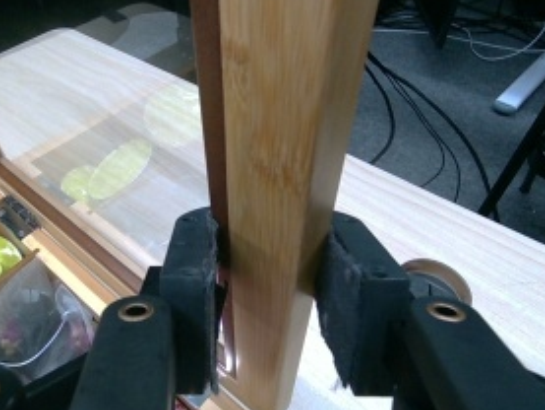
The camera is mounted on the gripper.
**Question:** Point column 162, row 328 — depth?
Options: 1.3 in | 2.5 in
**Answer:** 2.5 in

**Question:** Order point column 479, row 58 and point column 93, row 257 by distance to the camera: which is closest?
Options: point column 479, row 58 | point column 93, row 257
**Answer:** point column 93, row 257

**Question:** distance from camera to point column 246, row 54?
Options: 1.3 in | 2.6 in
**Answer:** 2.6 in

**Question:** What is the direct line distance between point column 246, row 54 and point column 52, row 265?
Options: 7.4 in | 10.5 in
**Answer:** 7.4 in

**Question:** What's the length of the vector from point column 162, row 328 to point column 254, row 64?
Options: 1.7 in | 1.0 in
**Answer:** 1.7 in

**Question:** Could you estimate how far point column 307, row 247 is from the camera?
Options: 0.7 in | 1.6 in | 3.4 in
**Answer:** 3.4 in

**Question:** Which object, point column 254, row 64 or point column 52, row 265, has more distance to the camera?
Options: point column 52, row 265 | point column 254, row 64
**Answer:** point column 52, row 265

